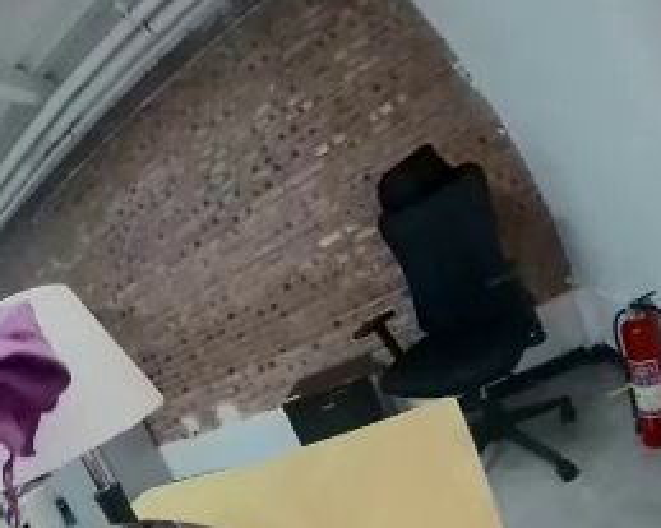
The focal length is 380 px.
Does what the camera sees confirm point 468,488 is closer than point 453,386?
Yes

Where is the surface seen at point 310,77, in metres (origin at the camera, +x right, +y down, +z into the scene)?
(-0.055, -0.958, 2.030)

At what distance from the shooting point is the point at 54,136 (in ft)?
6.343

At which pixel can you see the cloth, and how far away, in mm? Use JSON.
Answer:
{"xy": [3, 381], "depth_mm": 157}

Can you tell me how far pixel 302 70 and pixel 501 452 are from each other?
196.1 centimetres

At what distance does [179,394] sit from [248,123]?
1.677 metres

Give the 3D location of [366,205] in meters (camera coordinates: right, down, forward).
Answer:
(0.178, -0.286, 2.041)

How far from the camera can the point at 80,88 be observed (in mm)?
1829

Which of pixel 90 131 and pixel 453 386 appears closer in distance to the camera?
pixel 453 386

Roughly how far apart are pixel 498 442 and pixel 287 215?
143.6 cm

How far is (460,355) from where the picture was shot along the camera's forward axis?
1386 mm

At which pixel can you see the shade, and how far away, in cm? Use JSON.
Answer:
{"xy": [90, 360], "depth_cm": 29.2}

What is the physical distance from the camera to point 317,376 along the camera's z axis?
1.960 metres

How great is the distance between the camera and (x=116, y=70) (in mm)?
1840

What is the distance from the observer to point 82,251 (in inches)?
88.97

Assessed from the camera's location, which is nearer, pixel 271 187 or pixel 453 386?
pixel 453 386

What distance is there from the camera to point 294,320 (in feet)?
6.952

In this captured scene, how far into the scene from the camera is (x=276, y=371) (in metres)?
2.143

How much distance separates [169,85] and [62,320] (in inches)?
88.01
